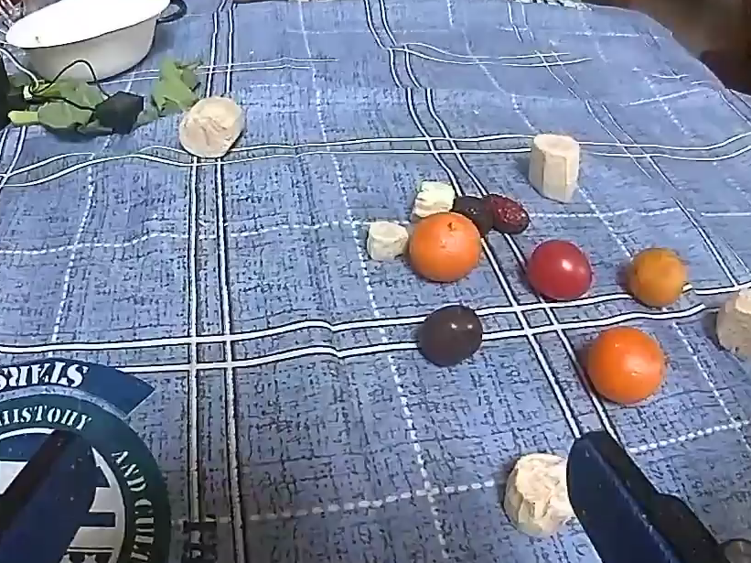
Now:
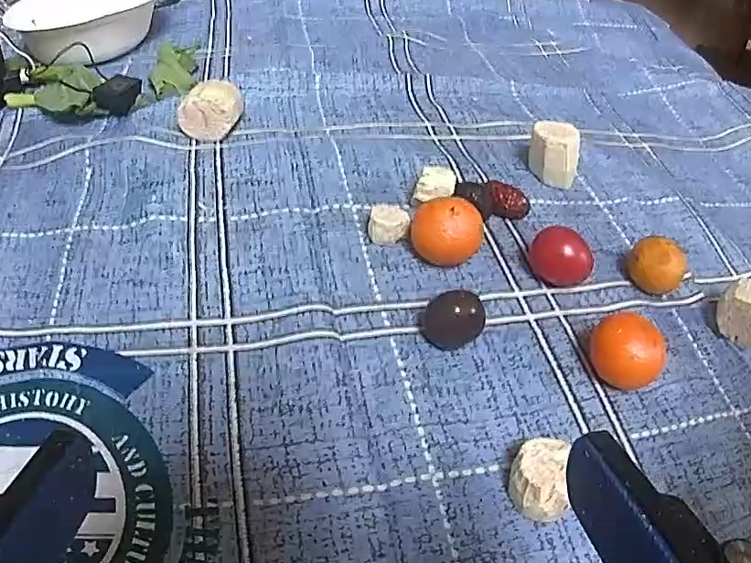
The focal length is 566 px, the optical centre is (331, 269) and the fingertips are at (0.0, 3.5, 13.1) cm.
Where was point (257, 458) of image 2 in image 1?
[254, 474]
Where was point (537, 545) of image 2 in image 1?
[532, 560]
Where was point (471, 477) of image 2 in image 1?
[467, 493]
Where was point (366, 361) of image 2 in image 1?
[364, 377]
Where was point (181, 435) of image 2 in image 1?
[180, 451]
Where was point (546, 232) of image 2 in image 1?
[545, 245]
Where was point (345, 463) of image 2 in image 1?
[341, 479]
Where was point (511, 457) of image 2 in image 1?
[507, 472]
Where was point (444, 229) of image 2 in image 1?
[442, 245]
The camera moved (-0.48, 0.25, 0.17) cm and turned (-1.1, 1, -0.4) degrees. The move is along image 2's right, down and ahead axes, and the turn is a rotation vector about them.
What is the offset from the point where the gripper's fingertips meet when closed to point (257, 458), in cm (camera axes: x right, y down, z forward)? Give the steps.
Match in image 1: (254, 474)
Lens distortion: small
With the camera's turn undone = (254, 474) rotated by (1.1, -1, 0.4) degrees = (243, 462)
Parallax in x = 243 - 257 = -14 px
Pixels from centre = 243 - 331 = -88 px
Depth = (focal length · move right - pixels from centre · move ahead) / parallax = (566 · (-0.48) - (-88) · 0.17) / (-14) = (-271.68 - (-14.96)) / (-14) = -256.72 / (-14) = 18.3 cm
Right of the camera ≈ -2.5 cm
Down from the camera ≈ 6.4 cm
From the fingertips = (right, down, depth) - fingertips = (-2.5, 6.4, 18.3) - (0.0, 3.5, 13.1) = (-2.5, 2.9, 5.2) cm
If I closed now, would that point be between the fingertips? no
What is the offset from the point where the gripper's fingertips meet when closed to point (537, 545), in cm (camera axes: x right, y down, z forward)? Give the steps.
Match in image 1: (532, 560)
Lens distortion: large, but it has little effect on this depth
With the camera's turn undone = (532, 560) rotated by (1.1, -1, 0.4) degrees = (517, 546)
Parallax in x = 517 - 537 = -20 px
Pixels from centre = 517 - 331 = 186 px
Depth = (focal length · move right - pixels from centre · move ahead) / parallax = (566 · (-0.48) - 186 · 0.17) / (-20) = (-271.68 - 31.62) / (-20) = -303.3 / (-20) = 15.2 cm
Right of the camera ≈ 6.4 cm
Down from the camera ≈ 8.5 cm
From the fingertips = (right, down, depth) - fingertips = (6.4, 8.5, 15.2) - (0.0, 3.5, 13.1) = (6.4, 5.0, 2.1) cm
If I closed now, would that point be between the fingertips? no
